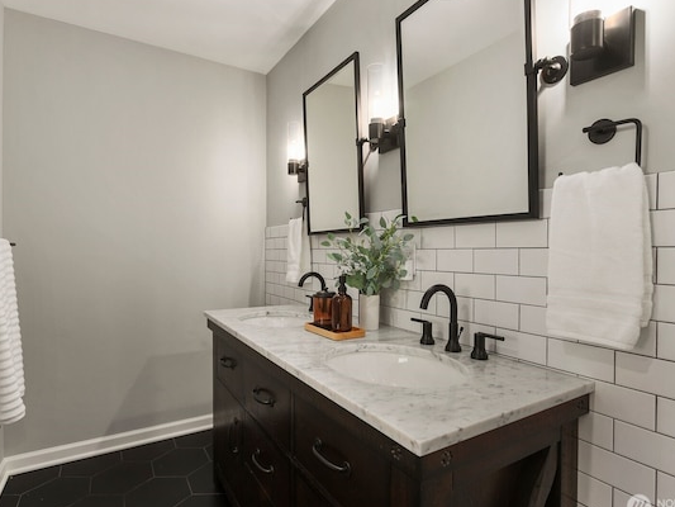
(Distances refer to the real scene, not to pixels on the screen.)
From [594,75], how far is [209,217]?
2282 mm

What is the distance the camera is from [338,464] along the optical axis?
3.04 ft

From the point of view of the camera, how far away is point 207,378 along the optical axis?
2683 millimetres

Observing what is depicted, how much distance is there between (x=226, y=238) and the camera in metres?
2.73

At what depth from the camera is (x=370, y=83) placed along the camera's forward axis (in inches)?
67.9

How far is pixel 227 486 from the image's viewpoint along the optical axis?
1829mm

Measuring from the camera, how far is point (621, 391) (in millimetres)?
926

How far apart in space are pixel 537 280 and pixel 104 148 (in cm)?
243

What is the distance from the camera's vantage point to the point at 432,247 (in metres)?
1.46

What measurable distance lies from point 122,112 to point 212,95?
0.58m

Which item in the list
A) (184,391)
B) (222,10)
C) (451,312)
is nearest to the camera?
(451,312)

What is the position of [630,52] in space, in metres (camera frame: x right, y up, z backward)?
(0.68, 0.46, -0.90)

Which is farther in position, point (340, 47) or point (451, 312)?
point (340, 47)

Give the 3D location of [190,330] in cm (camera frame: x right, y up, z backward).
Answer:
(-98, -51, -262)

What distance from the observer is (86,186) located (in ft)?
7.57

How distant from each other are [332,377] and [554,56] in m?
1.06

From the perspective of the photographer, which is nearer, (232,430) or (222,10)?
(232,430)

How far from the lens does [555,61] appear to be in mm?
1060

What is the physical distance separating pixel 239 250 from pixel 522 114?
6.85 ft

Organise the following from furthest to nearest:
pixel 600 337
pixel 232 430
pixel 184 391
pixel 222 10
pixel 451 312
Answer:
pixel 184 391 → pixel 222 10 → pixel 232 430 → pixel 451 312 → pixel 600 337

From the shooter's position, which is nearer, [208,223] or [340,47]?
[340,47]

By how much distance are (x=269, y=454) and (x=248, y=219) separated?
1793mm

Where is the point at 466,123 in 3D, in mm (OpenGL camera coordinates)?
(433, 436, -1314)
